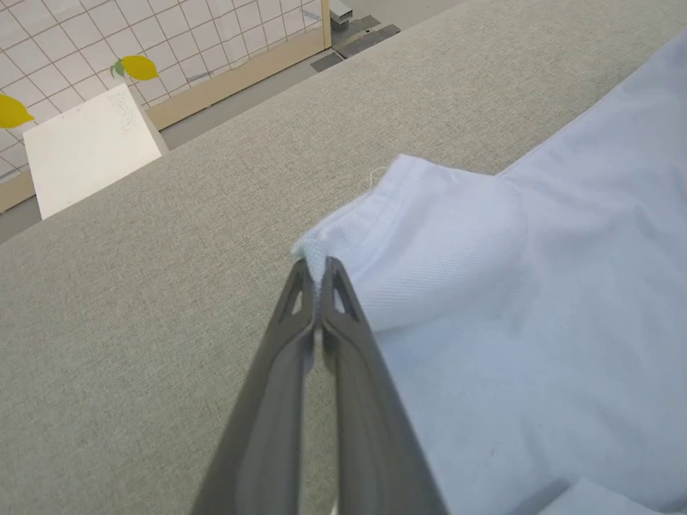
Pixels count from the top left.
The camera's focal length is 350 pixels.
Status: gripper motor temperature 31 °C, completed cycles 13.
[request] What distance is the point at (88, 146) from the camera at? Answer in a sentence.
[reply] The distance between the camera and the point at (88, 146) comes out to 558mm.
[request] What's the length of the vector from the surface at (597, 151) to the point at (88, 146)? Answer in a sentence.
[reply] The surface at (597, 151) and the point at (88, 146) sit about 707mm from each other.
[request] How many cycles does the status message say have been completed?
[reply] 13 cycles
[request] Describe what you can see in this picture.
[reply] A dark gripper holds the edge of a pale cloth over a grey-beige textured surface, with a white box-like object and a grid-patterned area with yellow lemon shapes in the background.
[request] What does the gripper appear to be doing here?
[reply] Folding or moving a cloth
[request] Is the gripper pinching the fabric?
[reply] Yes, it is.
